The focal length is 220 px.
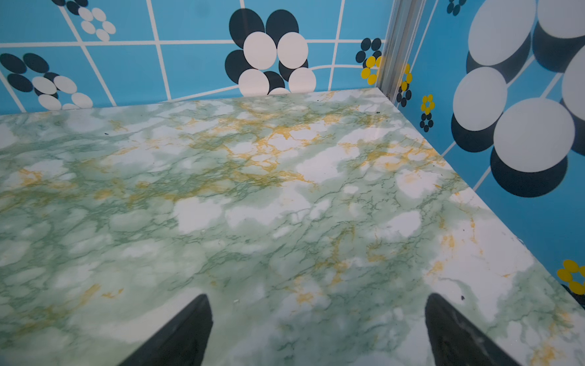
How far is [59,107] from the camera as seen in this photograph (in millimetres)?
399

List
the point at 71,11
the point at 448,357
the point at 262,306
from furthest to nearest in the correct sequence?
the point at 71,11 > the point at 262,306 > the point at 448,357

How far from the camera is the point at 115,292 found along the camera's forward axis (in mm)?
188

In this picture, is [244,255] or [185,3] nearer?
[244,255]

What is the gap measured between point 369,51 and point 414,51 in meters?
0.079

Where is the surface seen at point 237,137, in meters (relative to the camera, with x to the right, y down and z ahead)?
(-0.072, -0.059, 0.314)

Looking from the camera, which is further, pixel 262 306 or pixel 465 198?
pixel 465 198

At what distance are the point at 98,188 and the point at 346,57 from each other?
41.2 cm

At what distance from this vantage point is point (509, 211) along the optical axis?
25.3cm

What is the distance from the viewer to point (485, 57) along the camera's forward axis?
0.258 metres

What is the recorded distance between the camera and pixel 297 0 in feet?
1.141

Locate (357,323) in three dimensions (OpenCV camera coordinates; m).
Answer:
(0.049, 0.098, 0.163)

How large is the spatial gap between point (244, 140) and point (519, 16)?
0.349 metres

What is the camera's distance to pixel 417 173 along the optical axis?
0.263 m

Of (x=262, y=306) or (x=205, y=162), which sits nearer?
(x=262, y=306)

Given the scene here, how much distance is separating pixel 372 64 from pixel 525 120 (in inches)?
10.86

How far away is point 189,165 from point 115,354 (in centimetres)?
17.1

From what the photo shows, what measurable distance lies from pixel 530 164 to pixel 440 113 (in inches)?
5.85

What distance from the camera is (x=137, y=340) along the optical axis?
0.166 metres

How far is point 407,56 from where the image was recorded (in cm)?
39.1

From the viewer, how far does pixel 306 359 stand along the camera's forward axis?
0.151m

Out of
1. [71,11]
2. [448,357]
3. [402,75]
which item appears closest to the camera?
[448,357]

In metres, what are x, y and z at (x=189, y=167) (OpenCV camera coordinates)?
(-0.118, -0.017, 0.277)
